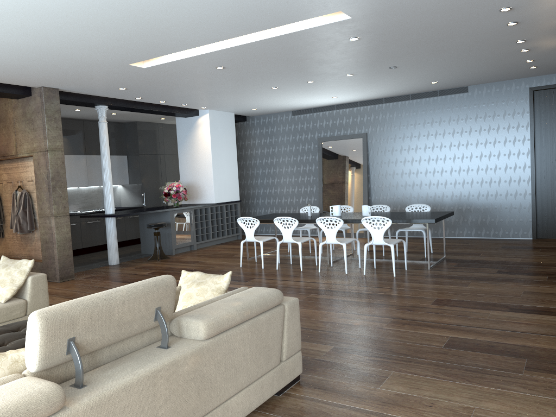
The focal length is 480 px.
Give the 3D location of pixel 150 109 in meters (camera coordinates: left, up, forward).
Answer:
(2.51, 1.94, 9.48)

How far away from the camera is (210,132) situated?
1059 centimetres

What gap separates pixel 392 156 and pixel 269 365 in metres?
8.00

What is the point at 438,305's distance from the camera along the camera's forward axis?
503 centimetres

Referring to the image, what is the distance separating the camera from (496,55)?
6.90 m

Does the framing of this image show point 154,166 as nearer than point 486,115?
No

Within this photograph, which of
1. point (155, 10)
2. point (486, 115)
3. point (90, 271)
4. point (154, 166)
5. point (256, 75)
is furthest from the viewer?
point (154, 166)

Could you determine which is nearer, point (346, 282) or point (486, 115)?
point (346, 282)

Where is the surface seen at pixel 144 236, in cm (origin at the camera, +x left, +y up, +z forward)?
(276, -58, 998)

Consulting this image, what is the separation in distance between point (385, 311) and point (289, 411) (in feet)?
7.36

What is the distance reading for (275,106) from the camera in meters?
10.7

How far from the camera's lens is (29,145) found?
7.55 m

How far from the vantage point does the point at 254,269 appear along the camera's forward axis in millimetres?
7646

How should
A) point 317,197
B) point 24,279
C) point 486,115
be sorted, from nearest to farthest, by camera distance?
point 24,279 < point 486,115 < point 317,197

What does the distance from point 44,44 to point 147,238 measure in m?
5.33

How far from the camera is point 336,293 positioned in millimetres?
5779

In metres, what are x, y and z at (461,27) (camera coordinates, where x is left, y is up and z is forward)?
(-2.08, 2.05, 5.45)

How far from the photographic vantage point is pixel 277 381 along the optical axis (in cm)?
309

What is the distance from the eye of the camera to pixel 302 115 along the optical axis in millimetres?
11371

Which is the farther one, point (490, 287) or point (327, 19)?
point (490, 287)

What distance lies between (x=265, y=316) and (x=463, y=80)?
7.34 metres

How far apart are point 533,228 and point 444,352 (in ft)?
20.8

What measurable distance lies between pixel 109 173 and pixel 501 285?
6674mm
